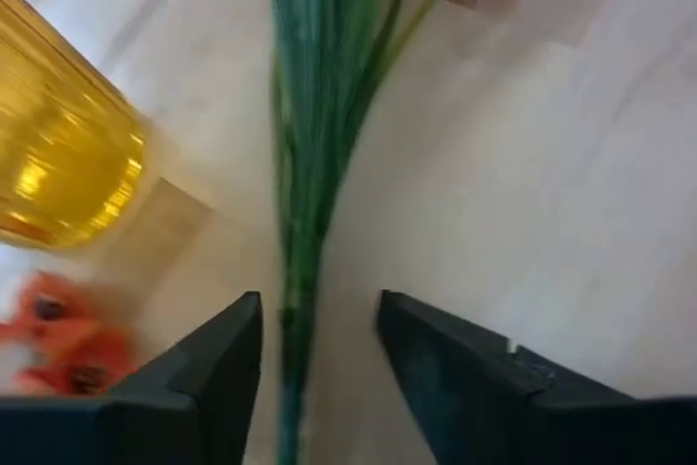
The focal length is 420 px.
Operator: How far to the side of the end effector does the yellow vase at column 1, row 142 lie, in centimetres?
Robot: Left by 7.9 centimetres
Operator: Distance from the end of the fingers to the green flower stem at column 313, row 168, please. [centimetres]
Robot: 3.7 centimetres
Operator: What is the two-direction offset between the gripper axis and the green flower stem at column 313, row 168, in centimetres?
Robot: Left by 0.6 centimetres / up by 3.5 centimetres
